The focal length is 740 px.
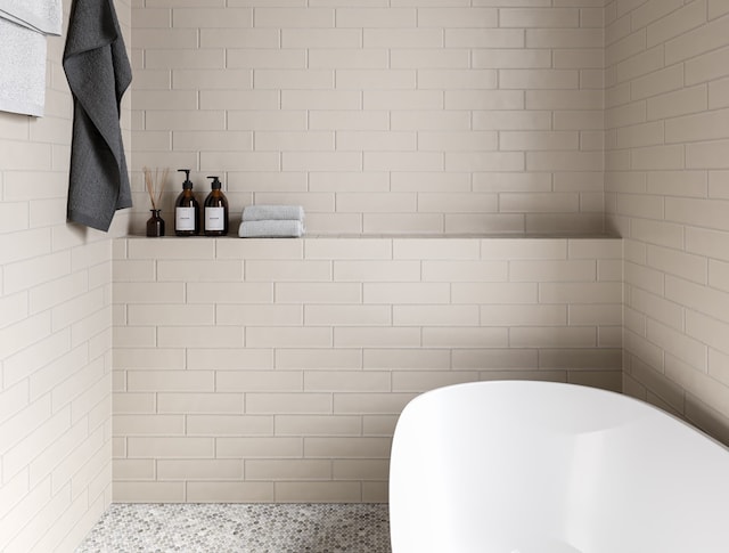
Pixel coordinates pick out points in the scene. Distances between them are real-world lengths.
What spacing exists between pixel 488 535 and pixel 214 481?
1298 mm

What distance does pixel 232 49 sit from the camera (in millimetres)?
3363

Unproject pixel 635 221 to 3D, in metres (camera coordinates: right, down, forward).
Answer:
(1.13, -0.23, 3.09)

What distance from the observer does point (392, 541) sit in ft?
6.16

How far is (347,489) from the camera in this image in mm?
3281

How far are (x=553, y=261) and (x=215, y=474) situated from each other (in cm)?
175

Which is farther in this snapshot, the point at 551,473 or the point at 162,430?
the point at 162,430

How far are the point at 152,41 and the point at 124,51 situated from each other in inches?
19.7

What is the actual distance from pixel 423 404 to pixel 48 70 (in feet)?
5.76

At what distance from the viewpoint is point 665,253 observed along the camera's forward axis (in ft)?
9.16

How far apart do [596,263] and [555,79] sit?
2.89ft

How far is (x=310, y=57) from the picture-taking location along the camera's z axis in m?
3.37

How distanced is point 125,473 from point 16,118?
1.66 metres

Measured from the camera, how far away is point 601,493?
2.49 m

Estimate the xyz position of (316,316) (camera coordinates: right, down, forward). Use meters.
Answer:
(-0.21, 0.17, 3.21)

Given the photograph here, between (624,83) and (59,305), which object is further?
(624,83)

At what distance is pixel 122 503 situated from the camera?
3260 mm

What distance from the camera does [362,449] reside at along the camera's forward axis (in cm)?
327

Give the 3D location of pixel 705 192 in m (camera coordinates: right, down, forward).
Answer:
(1.13, -0.28, 2.45)

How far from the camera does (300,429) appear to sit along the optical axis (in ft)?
10.6
